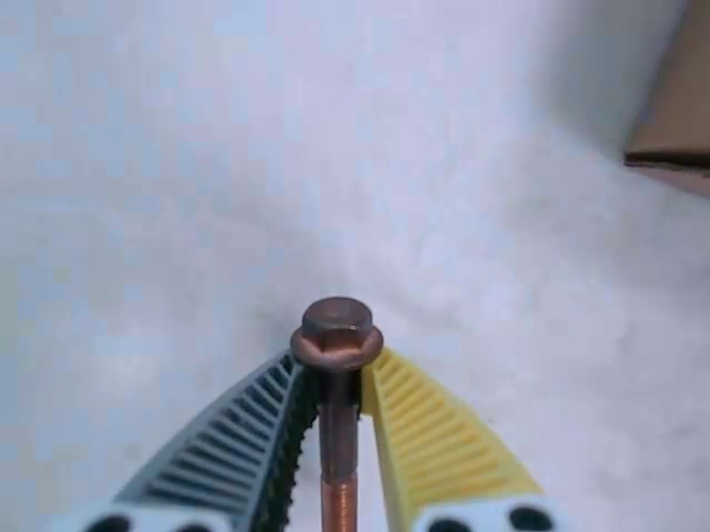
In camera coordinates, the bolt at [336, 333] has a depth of 11.6 centimetres.
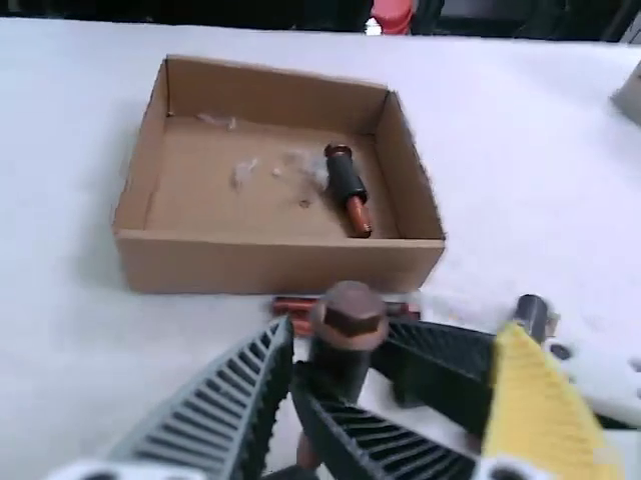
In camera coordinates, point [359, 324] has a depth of 10.8 centimetres.
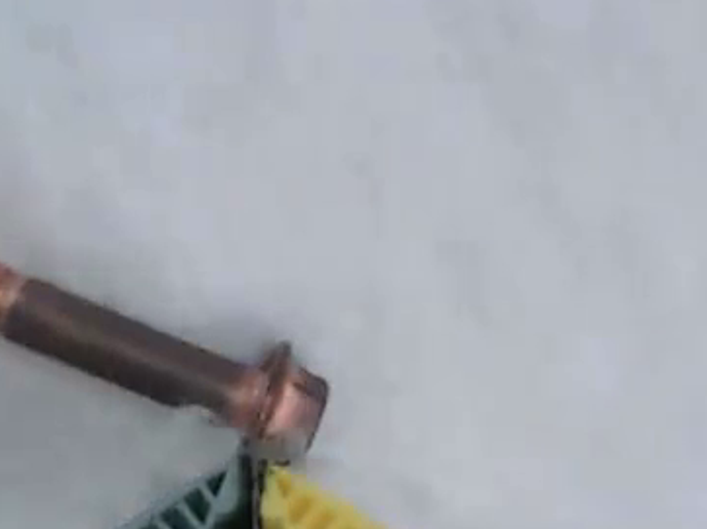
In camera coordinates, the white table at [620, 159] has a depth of 13.1 centimetres.
